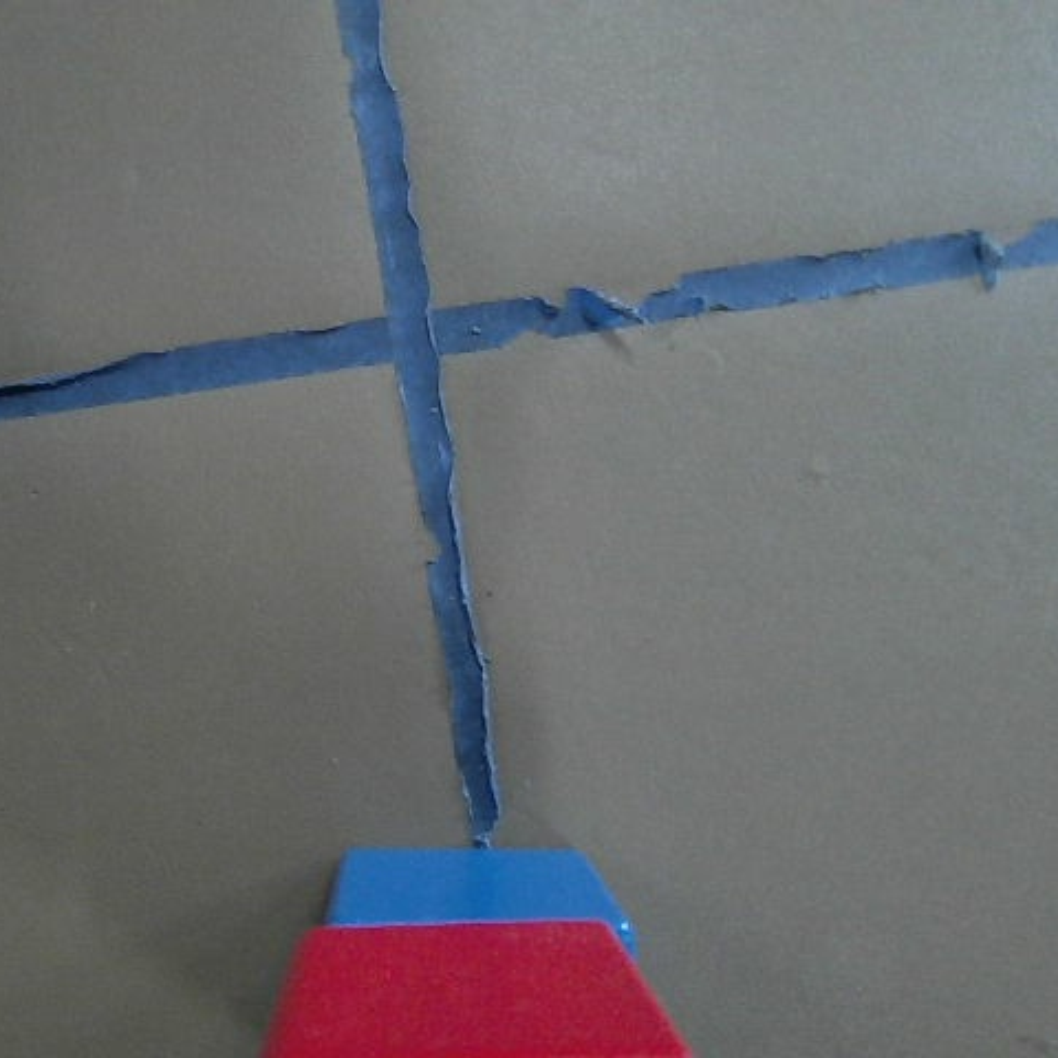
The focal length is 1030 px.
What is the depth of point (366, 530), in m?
0.215
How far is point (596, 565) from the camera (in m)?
0.215
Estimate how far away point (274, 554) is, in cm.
21.4
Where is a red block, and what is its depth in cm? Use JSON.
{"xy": [505, 990], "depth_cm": 13.6}
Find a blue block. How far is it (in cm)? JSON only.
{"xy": [389, 887], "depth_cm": 18.4}
